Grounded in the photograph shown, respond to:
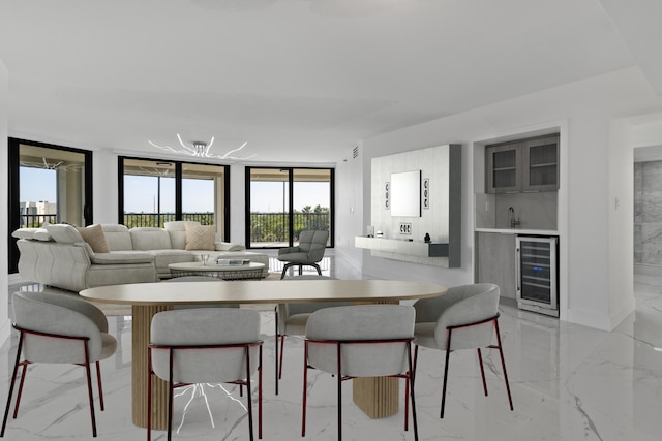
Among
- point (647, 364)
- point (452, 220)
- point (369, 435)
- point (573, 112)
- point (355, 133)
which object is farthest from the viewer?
point (355, 133)

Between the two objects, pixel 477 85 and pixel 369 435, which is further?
pixel 477 85

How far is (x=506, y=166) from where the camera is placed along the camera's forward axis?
620cm

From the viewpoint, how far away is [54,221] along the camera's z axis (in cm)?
884

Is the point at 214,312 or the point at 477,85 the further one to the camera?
the point at 477,85

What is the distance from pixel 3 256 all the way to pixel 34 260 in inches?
121

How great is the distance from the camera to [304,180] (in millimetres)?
12859

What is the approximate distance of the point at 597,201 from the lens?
4.79 metres

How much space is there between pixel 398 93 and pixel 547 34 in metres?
1.97

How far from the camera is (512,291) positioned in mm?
5766

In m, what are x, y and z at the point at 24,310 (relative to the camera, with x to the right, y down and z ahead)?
(-1.46, 0.43, 2.20)

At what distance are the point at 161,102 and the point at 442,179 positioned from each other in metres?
3.91

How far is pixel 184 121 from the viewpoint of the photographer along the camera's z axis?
7.01m

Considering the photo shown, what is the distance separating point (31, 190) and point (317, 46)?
7.03m

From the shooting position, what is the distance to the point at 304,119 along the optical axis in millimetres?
6879

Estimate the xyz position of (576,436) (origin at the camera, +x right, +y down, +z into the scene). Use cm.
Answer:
(125, 110, 236)

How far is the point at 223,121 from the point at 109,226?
9.84 ft

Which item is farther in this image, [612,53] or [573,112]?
[573,112]

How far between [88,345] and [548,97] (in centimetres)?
513

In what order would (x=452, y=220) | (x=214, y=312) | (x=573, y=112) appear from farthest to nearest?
(x=452, y=220)
(x=573, y=112)
(x=214, y=312)

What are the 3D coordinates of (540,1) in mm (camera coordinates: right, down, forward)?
(1414, -1481, 3123)

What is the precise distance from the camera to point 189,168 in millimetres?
11523

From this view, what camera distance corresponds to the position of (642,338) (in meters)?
4.36
